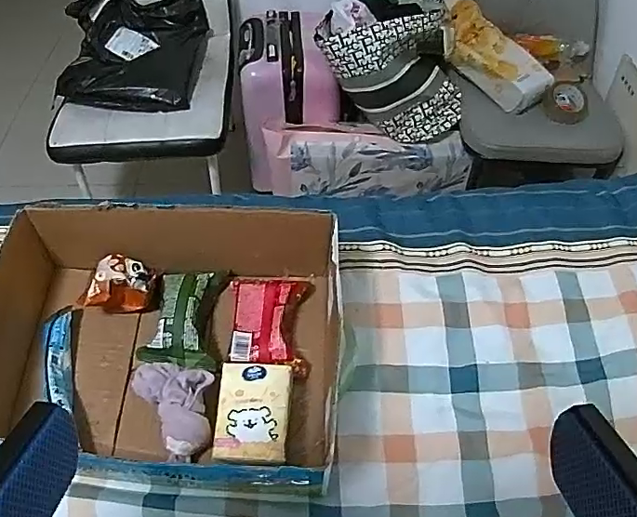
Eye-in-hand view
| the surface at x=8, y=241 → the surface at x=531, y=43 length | 49.4 in. |
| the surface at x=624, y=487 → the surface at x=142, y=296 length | 21.7 in. |
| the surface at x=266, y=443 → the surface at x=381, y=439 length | 4.6 in. |
